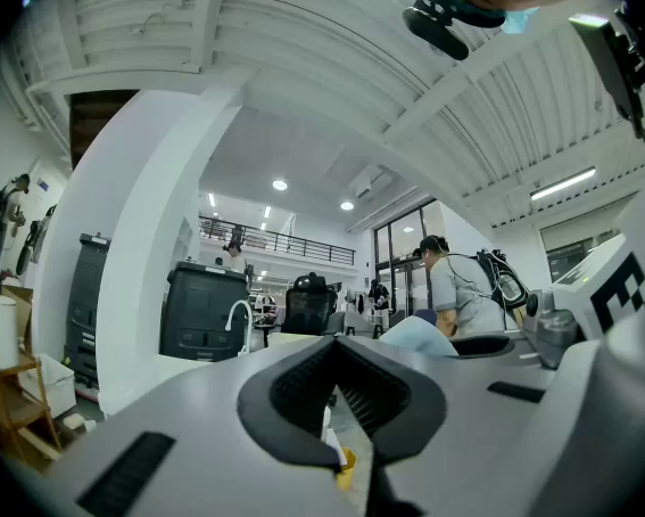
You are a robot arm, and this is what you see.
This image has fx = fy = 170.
**How far from the camera would you say the surface at (266, 140) is? Roughly is fine. Tell me briefly.**
Measured from the camera, the surface at (266, 140) is 400 centimetres away.

**How far from the camera would you say the surface at (465, 132) is? Roughly is fine. Tell me briefly.**
Measured from the camera, the surface at (465, 132) is 124 centimetres away.

**How far from the camera would you say the surface at (405, 327) is? Roughly is fine. Tell me briefly.**
Measured from the camera, the surface at (405, 327) is 12 centimetres away.

**How far from the camera would you say the surface at (271, 227) is? Roughly is fine. Tell me briefly.**
Measured from the camera, the surface at (271, 227) is 656 centimetres away.

**How far from the camera would you say the surface at (478, 228) is? Roughly is fine. Tell me briefly.**
Measured from the camera, the surface at (478, 228) is 275 centimetres away.

**How far from the camera would you say the surface at (421, 163) is? Roughly is fine. Tell me briefly.**
Measured from the camera, the surface at (421, 163) is 169 centimetres away.

